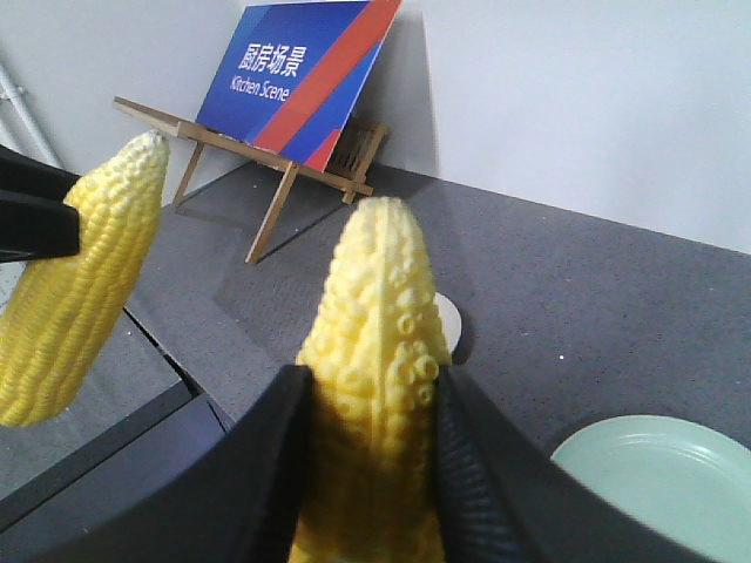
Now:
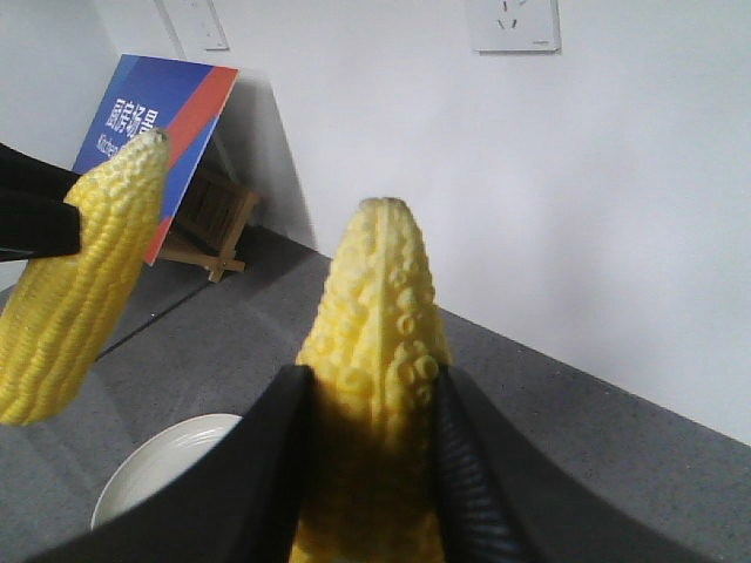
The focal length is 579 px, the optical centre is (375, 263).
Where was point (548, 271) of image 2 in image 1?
[702, 157]
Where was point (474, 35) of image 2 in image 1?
out of view
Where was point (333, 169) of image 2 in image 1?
[477, 91]
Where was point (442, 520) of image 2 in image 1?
on the gripper
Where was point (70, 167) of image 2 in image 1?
[197, 110]
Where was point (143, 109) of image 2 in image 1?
[287, 48]
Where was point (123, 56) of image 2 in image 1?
[249, 8]
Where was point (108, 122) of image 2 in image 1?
[242, 65]
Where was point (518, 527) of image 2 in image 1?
on the gripper
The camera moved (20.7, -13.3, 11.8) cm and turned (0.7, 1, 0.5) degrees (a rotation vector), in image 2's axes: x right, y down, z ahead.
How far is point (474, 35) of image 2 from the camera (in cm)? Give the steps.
Same point in image 1: out of view, so can't triangulate
Estimated depth ≈ 51.5 cm
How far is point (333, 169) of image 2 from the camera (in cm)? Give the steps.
Same point in image 1: (477, 91)
Lens distortion: small
Without the rotation = (477, 91) rotated by (-0.7, -1, -0.5) degrees = (465, 98)
Disparity in x = 465 - 333 = 132 px
Pixels from centre = 465 - 375 = 90 px
Depth = (focal length · move right - pixels from centre · move ahead) / disparity = (579 · 20.7 - 90 · 11.8) / 132 = (11985.3 - 1062) / 132 = 10923.3 / 132 = 82.8 cm
